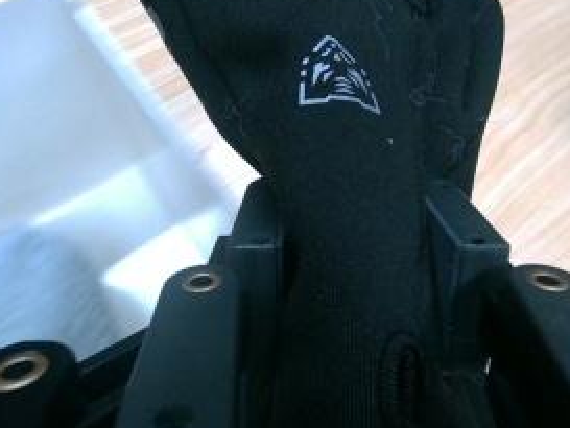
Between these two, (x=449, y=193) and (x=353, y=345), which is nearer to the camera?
(x=353, y=345)

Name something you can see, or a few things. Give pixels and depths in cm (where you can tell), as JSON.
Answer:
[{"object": "white bin", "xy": [3, 126], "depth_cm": 23.9}, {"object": "small white emblem", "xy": [341, 78]}, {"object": "fabric", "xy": [345, 145]}]

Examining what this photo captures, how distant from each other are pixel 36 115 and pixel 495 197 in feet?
1.006

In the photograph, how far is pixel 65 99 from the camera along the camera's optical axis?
246 mm

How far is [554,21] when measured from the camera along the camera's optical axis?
422mm

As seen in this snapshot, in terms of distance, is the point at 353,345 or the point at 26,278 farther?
the point at 26,278

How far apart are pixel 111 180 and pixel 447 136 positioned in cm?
25.4

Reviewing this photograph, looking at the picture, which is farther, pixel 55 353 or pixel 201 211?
pixel 201 211

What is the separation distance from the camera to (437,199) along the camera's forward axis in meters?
0.096

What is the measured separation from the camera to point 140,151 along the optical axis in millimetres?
311

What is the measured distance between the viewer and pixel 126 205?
31.0 centimetres

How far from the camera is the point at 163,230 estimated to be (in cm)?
30.5

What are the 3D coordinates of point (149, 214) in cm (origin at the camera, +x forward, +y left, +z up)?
(30.8, 8.9, 0.0)

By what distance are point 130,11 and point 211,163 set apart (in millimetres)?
160

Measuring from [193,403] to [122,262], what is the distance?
25.8 centimetres

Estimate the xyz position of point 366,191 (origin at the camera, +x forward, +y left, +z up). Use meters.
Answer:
(0.088, -0.016, 0.004)

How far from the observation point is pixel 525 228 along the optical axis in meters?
0.327

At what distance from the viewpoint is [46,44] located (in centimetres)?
21.4
